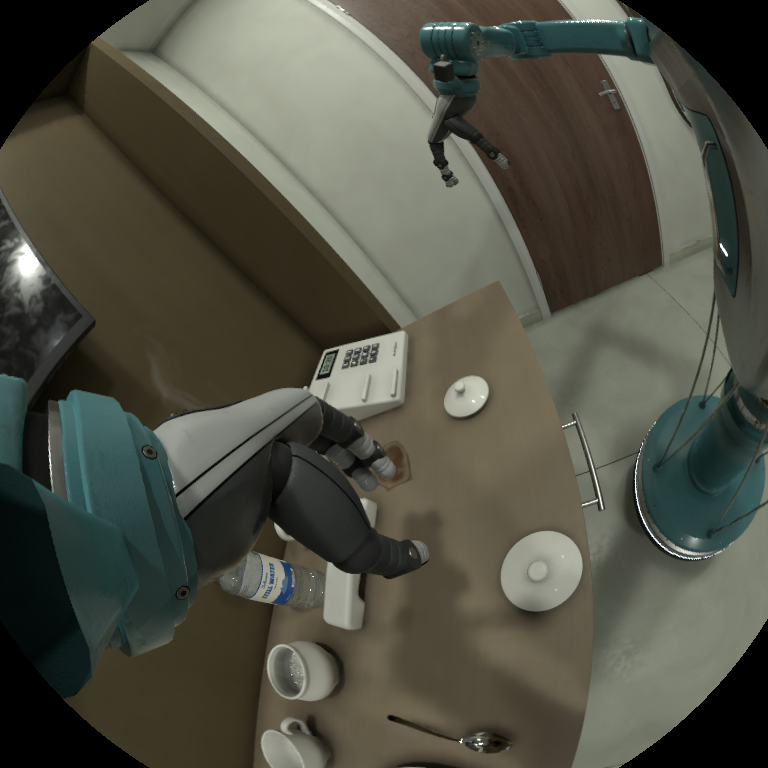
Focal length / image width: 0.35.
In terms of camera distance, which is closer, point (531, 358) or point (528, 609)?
point (528, 609)

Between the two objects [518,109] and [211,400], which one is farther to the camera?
[518,109]

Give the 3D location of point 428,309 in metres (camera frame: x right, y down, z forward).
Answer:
(0.238, -0.398, 1.398)

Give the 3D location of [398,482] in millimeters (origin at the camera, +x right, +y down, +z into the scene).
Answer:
(20, 134, 354)

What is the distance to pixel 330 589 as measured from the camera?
259 millimetres

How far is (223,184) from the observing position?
1.226 feet

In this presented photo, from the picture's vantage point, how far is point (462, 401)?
1.155 feet

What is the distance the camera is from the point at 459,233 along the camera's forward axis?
1.071 meters

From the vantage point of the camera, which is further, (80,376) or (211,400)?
(211,400)

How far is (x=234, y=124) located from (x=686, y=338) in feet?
7.254

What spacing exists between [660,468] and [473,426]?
609 millimetres

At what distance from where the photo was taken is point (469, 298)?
1.700 feet

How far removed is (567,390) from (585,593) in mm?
1082

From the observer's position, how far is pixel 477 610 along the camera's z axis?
0.614 ft

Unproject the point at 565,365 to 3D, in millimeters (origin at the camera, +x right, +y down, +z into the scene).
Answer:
(852, -87, 1075)

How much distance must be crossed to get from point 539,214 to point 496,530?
4.247 feet

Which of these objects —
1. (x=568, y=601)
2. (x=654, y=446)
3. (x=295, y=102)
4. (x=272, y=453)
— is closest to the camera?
(x=272, y=453)

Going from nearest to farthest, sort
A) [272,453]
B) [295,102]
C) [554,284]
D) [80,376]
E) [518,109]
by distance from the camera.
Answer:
1. [272,453]
2. [80,376]
3. [518,109]
4. [295,102]
5. [554,284]

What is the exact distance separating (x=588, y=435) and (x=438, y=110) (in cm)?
109.9

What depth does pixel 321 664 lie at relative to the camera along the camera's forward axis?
0.182m

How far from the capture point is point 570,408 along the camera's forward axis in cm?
94.8

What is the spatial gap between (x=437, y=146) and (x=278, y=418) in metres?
0.456

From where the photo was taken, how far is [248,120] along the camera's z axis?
684 mm
